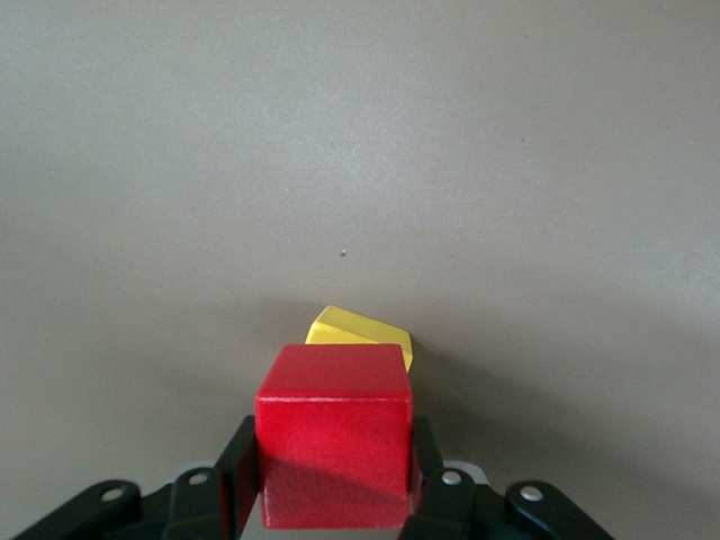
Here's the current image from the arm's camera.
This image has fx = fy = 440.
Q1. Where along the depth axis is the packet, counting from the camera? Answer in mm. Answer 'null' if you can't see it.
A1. null

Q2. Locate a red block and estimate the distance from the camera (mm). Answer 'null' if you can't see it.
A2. (334, 432), 135 millimetres

